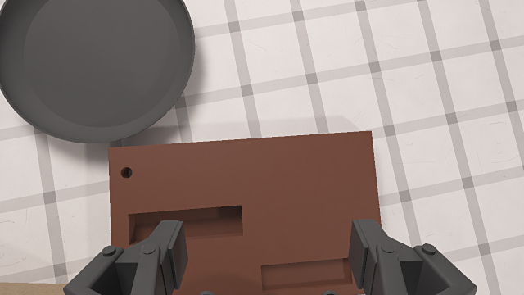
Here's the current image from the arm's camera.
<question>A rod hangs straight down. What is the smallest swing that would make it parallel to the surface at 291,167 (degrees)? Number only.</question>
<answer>90</answer>
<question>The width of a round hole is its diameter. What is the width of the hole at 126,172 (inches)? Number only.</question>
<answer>0.3</answer>
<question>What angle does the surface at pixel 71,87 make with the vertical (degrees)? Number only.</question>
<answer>90</answer>
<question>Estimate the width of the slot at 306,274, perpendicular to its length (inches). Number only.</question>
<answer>0.7</answer>
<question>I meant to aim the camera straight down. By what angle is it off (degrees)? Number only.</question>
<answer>6</answer>
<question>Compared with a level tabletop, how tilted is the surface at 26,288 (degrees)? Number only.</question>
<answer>90</answer>
